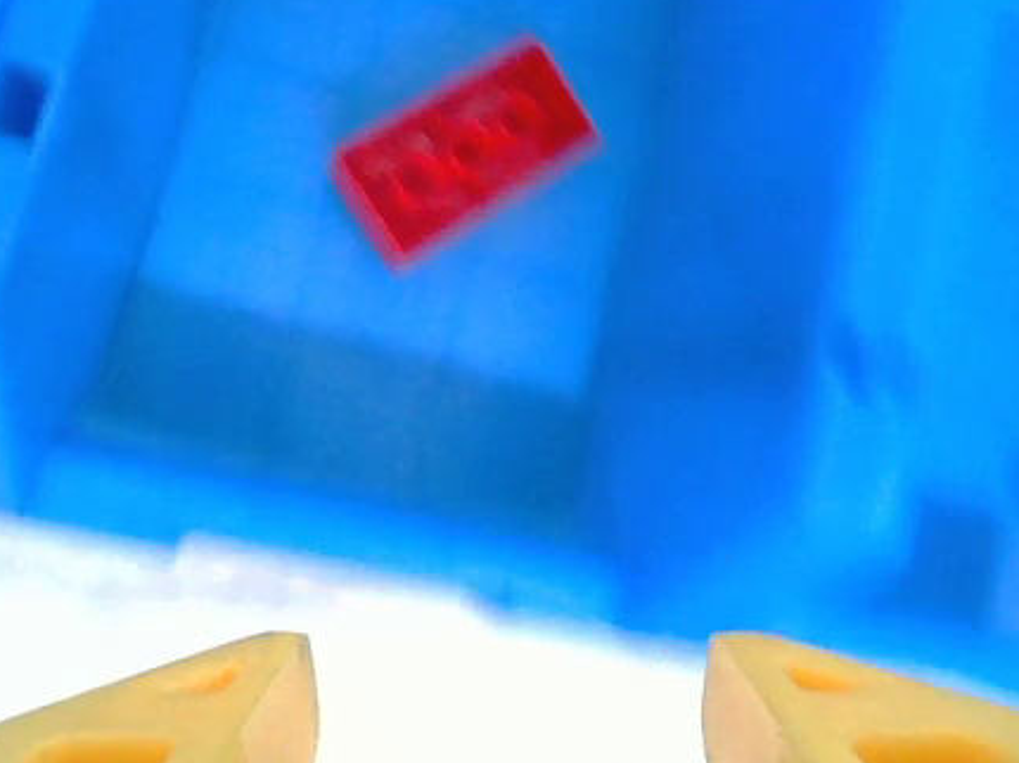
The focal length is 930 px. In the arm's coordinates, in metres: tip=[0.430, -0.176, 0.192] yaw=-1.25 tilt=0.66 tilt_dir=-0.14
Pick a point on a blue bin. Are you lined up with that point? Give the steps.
Blue bin: pixel (882, 349)
Where the gripper would land if it went straight down: (338, 563)
Gap right in the picture ≈ 0.088 m
Gap up in the picture ≈ 0.040 m
Picture right, in the arm's axes = (cos(yaw), sin(yaw)) = (cos(-1.25), sin(-1.25)) = (0.315, -0.949)
Picture up, in the arm's axes = (-sin(yaw), cos(yaw)) = (0.949, 0.315)
Move = gap right × picture right + gap up × picture up = 0.088 × (0.315, -0.949) + 0.040 × (0.949, 0.315) = (0.066, -0.071) m
Goal = tip + move = (0.430, -0.176) + (0.066, -0.071) = (0.496, -0.247) m
Length of the move = √(0.066² + (-0.071)²) = 0.097 m
Lined up (within 0.02 m)? 0.097 ≥ 0.02, so no
